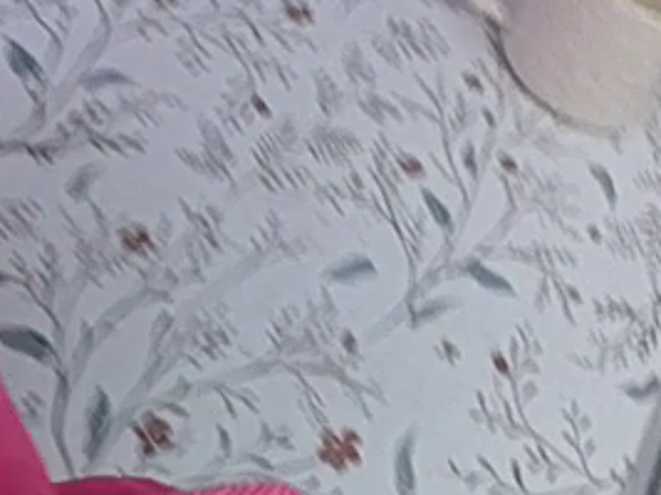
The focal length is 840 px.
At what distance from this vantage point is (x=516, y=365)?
1.215 ft

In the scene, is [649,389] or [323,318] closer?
[323,318]

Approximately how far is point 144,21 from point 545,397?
0.275 meters

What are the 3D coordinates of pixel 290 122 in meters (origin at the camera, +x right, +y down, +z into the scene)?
(-0.019, -0.062, 0.414)

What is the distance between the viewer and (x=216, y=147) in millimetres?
394

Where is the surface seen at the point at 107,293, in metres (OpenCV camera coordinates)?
(-0.091, 0.019, 0.337)

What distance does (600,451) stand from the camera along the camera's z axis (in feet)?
1.174

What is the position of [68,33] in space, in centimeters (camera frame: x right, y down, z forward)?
(-13.2, -11.3, 41.4)

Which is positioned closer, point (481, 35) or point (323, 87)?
point (323, 87)

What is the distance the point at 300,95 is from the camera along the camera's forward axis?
1.399 feet

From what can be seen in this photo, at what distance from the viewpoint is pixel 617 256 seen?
0.424 metres

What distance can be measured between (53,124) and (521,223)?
232mm

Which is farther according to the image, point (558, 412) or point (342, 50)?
point (342, 50)

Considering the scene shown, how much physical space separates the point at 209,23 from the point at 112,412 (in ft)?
0.742

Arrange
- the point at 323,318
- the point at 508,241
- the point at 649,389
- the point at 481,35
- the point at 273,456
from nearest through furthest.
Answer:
the point at 273,456 < the point at 323,318 < the point at 649,389 < the point at 508,241 < the point at 481,35

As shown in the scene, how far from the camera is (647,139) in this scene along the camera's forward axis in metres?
0.483

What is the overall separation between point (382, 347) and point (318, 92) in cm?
14.5

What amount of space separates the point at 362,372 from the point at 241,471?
68 millimetres

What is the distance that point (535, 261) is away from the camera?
406mm

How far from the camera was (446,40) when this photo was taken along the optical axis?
18.93 inches

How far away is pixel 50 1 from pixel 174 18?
0.068 meters

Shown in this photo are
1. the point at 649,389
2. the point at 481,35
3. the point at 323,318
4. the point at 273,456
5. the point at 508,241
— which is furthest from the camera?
the point at 481,35

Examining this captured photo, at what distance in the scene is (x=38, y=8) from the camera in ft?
1.376
